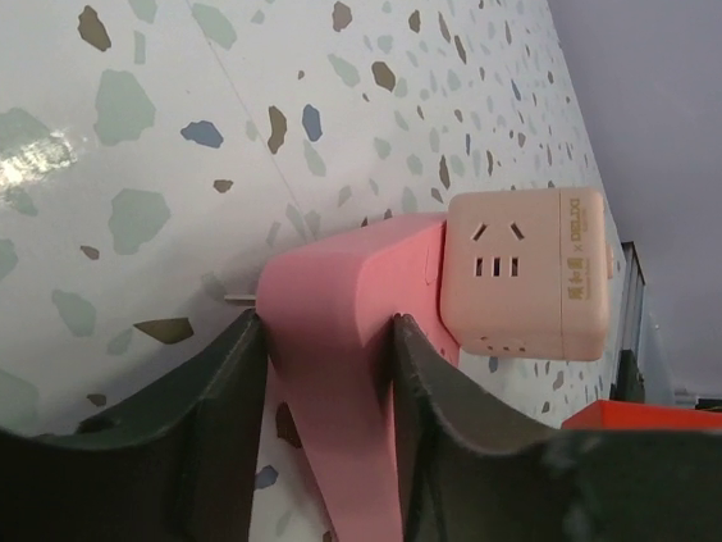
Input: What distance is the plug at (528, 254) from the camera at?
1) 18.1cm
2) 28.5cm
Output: 1)
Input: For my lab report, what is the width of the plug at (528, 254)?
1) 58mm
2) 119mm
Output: 1)
